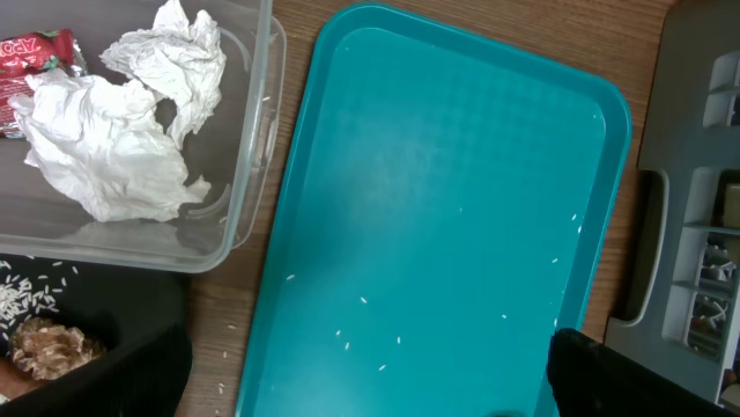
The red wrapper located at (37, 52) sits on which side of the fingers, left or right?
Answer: left
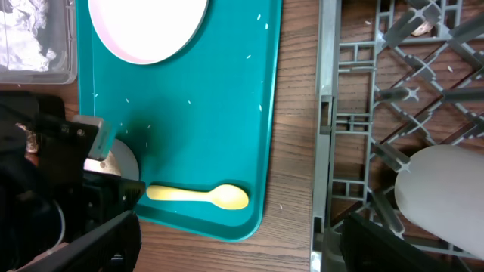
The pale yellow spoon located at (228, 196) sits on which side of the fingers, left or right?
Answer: left
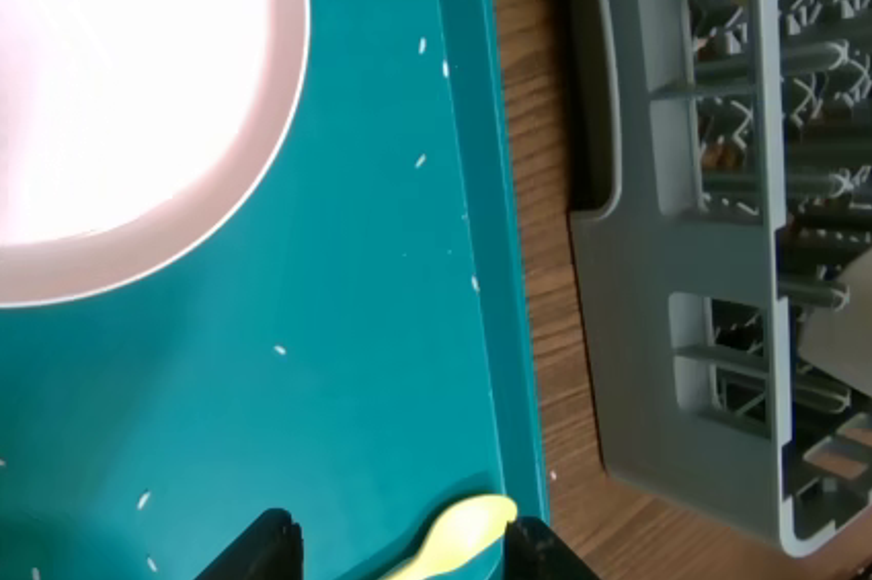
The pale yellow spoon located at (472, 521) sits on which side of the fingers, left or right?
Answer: right
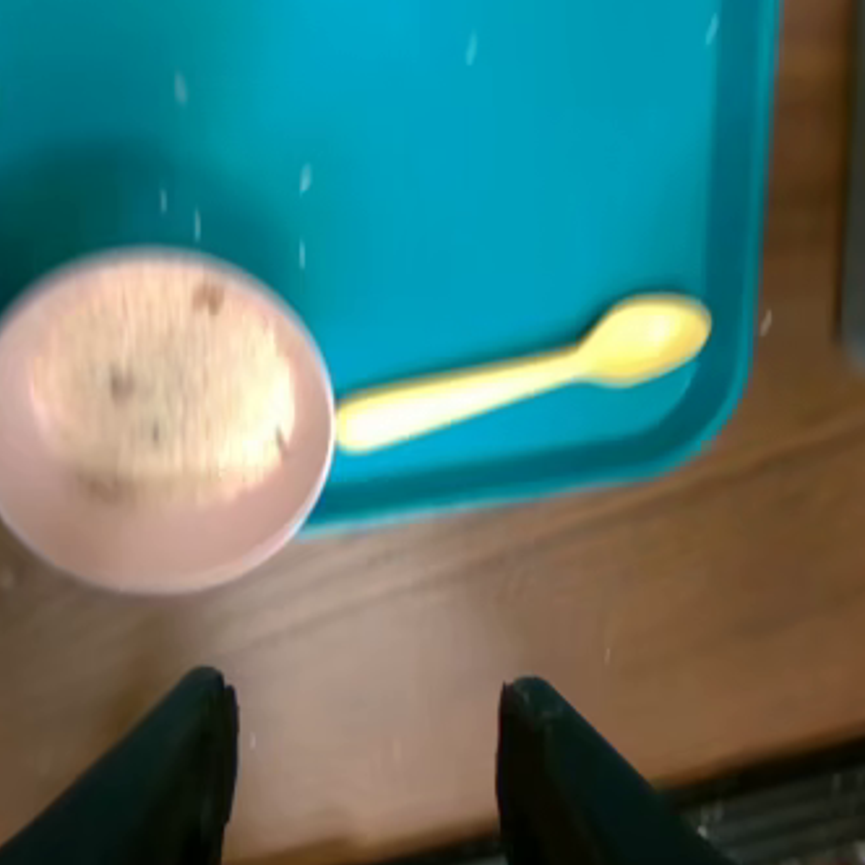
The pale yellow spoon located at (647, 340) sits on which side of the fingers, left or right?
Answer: right
